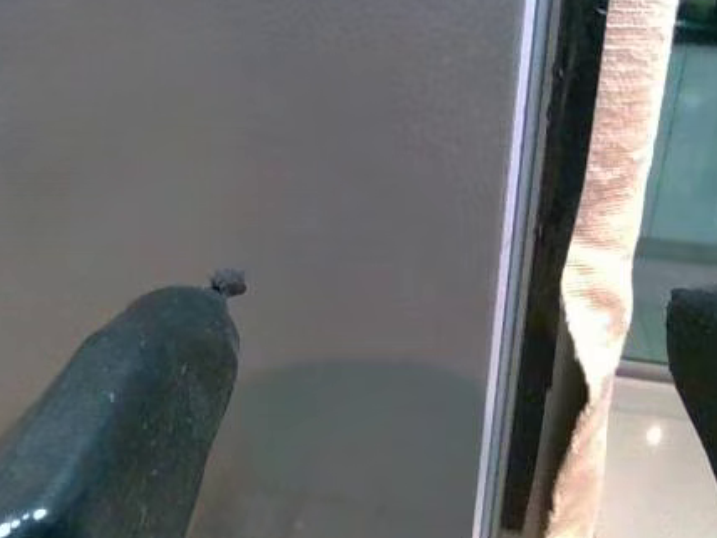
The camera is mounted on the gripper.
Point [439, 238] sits 245 mm from the camera.
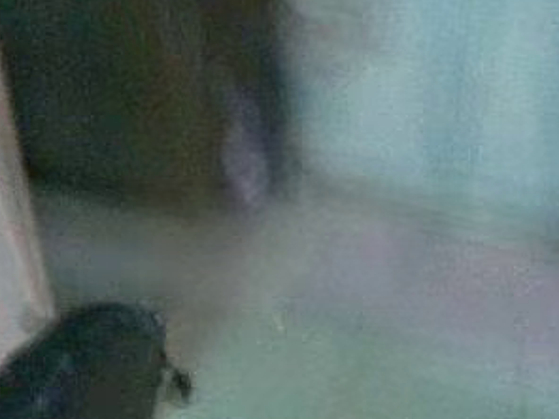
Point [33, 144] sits 771 mm from the camera.
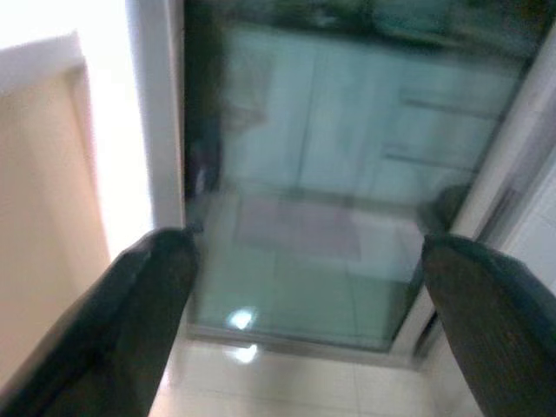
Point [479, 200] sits 685 mm from the camera.
